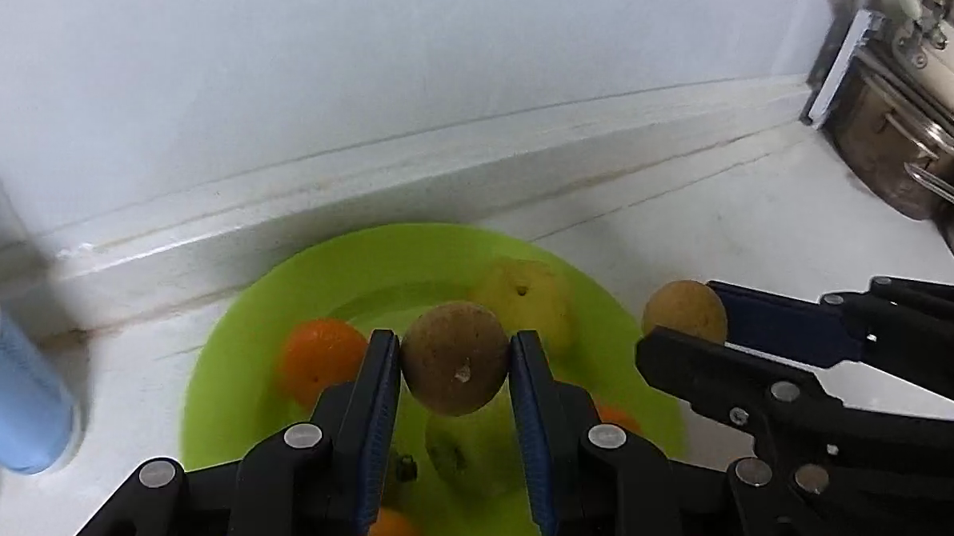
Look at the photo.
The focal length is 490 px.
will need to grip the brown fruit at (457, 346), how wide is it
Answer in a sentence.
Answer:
I'd estimate 2.4 cm.
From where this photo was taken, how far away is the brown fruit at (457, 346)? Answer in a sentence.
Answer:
It's 10.9 cm away.
